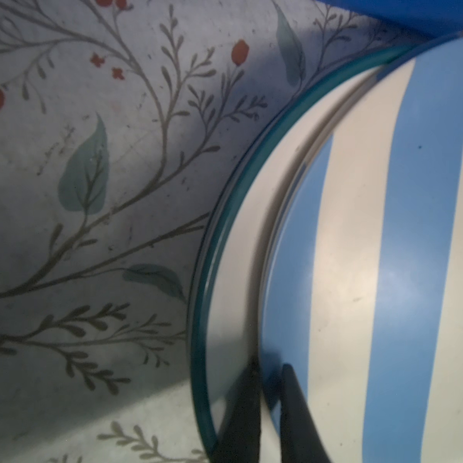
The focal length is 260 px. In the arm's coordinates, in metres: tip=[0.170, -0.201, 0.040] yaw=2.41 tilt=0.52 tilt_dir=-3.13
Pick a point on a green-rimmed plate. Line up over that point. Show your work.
Green-rimmed plate: pixel (239, 240)
Where the gripper would land: (240, 339)
Error right in the picture ≈ -0.011 m
Error up in the picture ≈ 0.050 m
Picture right, in the arm's axes = (cos(yaw), sin(yaw)) = (cos(2.41), sin(2.41)) = (-0.744, 0.668)
Picture up, in the arm's axes = (-sin(yaw), cos(yaw)) = (-0.668, -0.744)
Move = error right · picture right + error up · picture up = -0.011 · (-0.744, 0.668) + 0.050 · (-0.668, -0.744) = (-0.025, -0.045) m
New position = tip + move = (0.170, -0.201) + (-0.025, -0.045) = (0.145, -0.246) m
Distance to move = √((-0.025)² + (-0.045)²) = 0.051 m
Lined up before the move (within 0.02 m)? 0.051 ≥ 0.02, so no
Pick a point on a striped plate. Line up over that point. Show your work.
Striped plate: pixel (459, 240)
Where the gripper would land: (240, 339)
Error right in the picture ≈ 0.088 m
Error up in the picture ≈ 0.044 m
Picture right, in the arm's axes = (cos(yaw), sin(yaw)) = (cos(2.41), sin(2.41)) = (-0.744, 0.668)
Picture up, in the arm's axes = (-sin(yaw), cos(yaw)) = (-0.668, -0.744)
Move = error right · picture right + error up · picture up = 0.088 · (-0.744, 0.668) + 0.044 · (-0.668, -0.744) = (-0.095, 0.026) m
New position = tip + move = (0.170, -0.201) + (-0.095, 0.026) = (0.075, -0.175) m
Distance to move = √((-0.095)² + 0.026²) = 0.098 m
Lined up before the move (within 0.02 m)? 0.098 ≥ 0.02, so no
